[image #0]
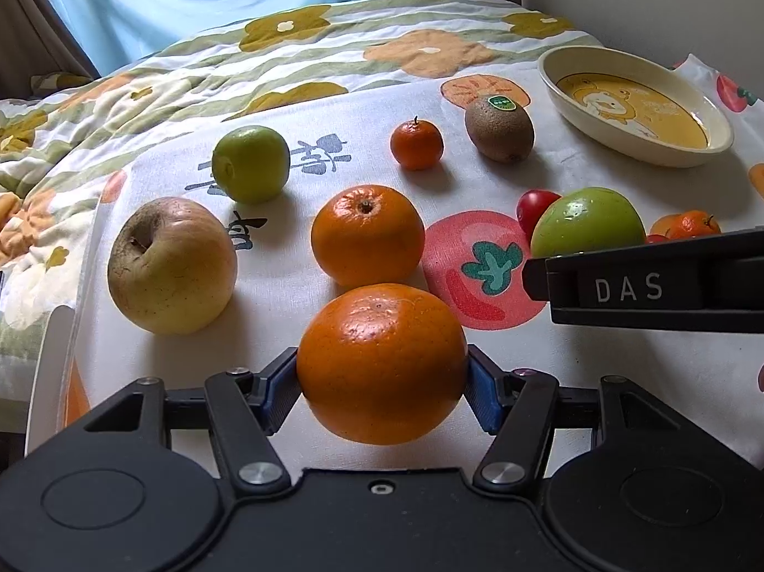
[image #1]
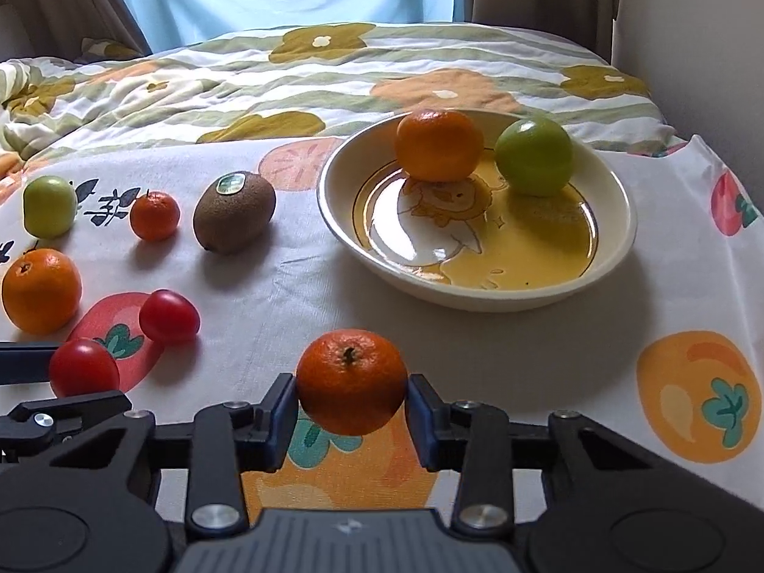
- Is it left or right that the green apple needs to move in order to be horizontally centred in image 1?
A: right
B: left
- B
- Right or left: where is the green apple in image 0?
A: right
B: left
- B
